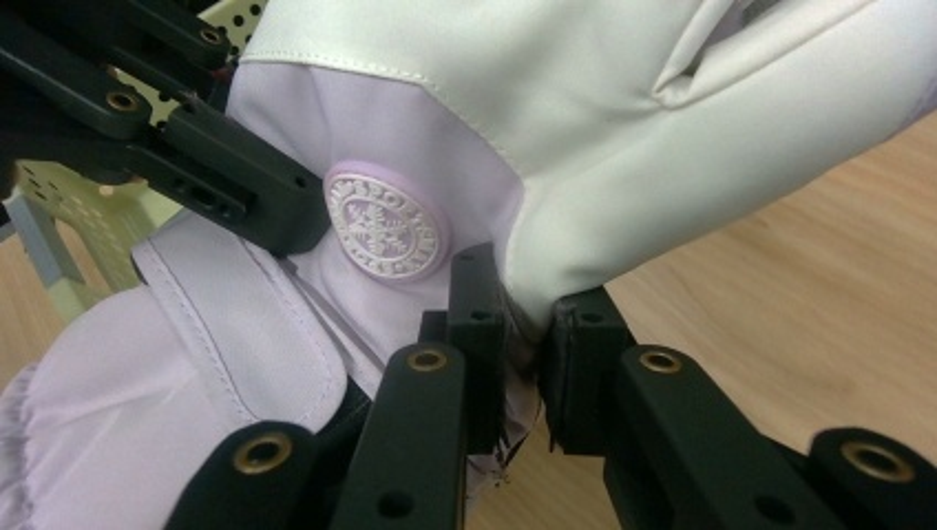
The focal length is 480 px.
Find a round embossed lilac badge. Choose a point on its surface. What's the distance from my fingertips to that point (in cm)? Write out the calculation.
Where the fingertips would meet: pixel (505, 292), depth ≈ 11.2 cm
Round embossed lilac badge: pixel (387, 226), depth ≈ 9.6 cm
Forward = object depth - fingertip depth = 9.6 - 11.2 = -1.6 cm
Right of the fingertips ≈ -2.5 cm
Down from the fingertips ≈ -1.4 cm
Distance = sqrt(forward^2 + right^2 + down^2) = sqrt((-1.6)^2 + (-2.5)^2 + (-1.4)^2) = 3.3 cm
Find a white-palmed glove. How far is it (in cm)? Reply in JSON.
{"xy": [571, 131], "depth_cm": 7.9}
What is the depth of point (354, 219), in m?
0.097
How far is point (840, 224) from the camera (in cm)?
26.7
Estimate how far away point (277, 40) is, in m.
0.087
